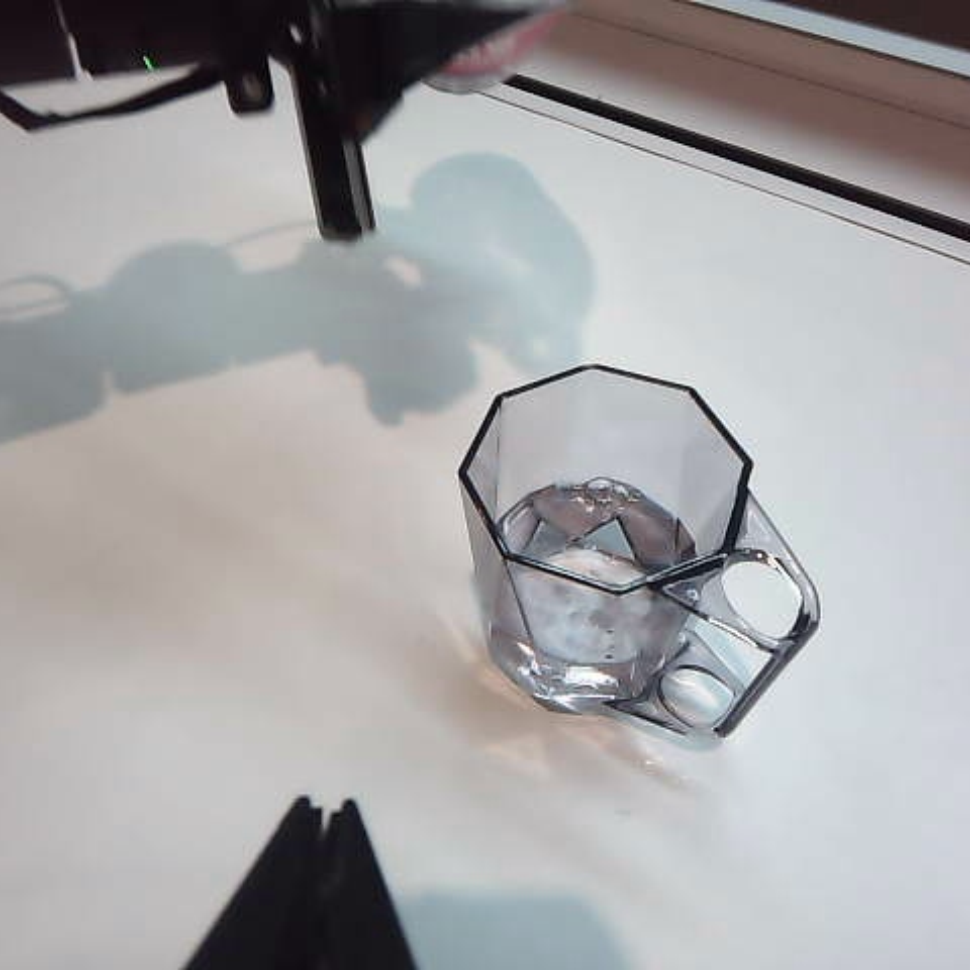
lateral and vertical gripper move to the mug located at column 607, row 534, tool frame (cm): right: 7.6 / down: 11.4
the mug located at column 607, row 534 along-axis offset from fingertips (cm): 22.1
